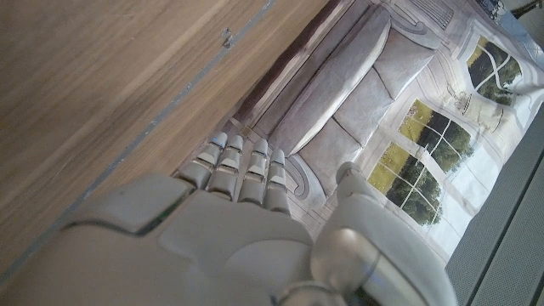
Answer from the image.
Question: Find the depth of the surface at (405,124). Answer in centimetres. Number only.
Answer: 62.9

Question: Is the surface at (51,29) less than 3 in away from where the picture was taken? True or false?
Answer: false

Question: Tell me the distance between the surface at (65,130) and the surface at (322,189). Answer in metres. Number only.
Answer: 0.549

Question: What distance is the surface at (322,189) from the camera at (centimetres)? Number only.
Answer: 58.9

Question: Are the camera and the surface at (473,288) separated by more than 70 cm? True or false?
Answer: true

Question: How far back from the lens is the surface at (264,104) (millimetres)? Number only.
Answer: 546

